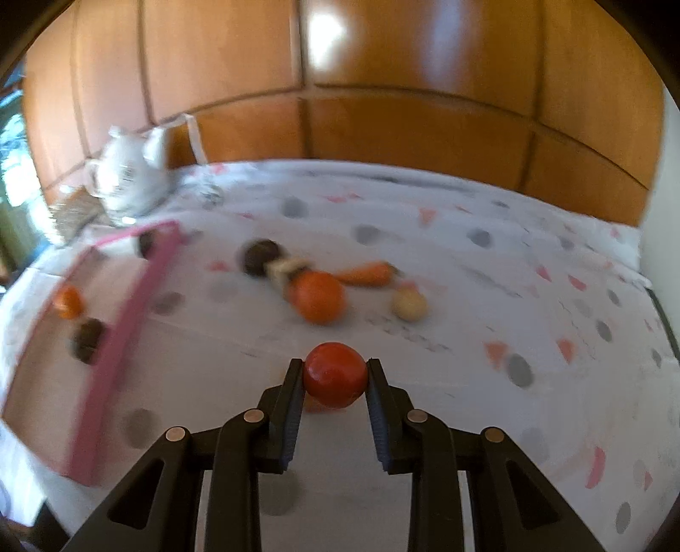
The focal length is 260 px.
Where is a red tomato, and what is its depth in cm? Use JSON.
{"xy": [334, 375], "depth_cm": 10.1}
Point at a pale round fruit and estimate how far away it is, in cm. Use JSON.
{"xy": [408, 303], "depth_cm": 18.8}
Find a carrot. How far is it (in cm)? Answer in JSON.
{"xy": [365, 273], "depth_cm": 21.8}
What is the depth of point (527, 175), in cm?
32.0
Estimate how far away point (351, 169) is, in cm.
38.8
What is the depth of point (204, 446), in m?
0.065
